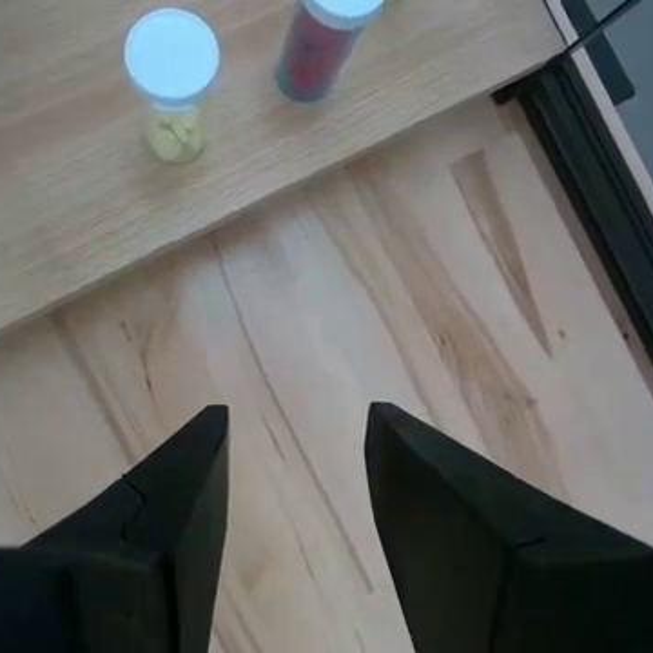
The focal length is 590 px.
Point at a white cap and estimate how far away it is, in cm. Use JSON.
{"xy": [173, 44], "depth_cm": 16.2}
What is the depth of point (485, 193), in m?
0.283
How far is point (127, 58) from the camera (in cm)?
16.2
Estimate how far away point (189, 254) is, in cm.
26.8
